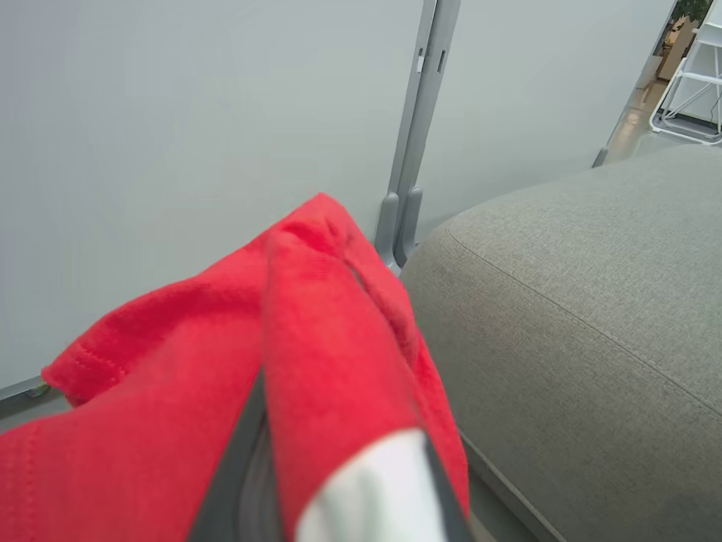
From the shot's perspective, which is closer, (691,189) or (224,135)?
(224,135)

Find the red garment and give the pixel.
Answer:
(289,361)

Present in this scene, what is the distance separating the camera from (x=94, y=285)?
0.451 meters

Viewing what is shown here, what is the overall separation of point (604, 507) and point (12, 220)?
0.663 metres

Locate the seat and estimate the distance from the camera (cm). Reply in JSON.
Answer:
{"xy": [627, 340], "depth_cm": 34.8}

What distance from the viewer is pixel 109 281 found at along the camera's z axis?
1.517 feet

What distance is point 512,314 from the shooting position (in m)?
0.398

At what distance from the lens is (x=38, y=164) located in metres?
0.342

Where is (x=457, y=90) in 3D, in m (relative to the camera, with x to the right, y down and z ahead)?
(0.183, -0.343, 0.703)

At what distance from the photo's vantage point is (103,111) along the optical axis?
35.8 centimetres

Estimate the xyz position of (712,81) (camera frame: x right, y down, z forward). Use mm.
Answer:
(2425, -1309, 2606)

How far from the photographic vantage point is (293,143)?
53.8cm

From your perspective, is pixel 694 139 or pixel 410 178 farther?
pixel 694 139

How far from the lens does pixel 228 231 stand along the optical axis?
1.787 feet

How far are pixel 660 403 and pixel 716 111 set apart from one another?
12.168ft

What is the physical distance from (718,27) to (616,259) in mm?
3353

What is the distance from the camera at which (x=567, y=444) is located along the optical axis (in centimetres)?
37.0

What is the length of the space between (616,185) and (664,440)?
40.1 centimetres

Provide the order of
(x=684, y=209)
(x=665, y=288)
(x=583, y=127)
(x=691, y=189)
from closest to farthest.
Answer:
(x=665, y=288)
(x=684, y=209)
(x=691, y=189)
(x=583, y=127)
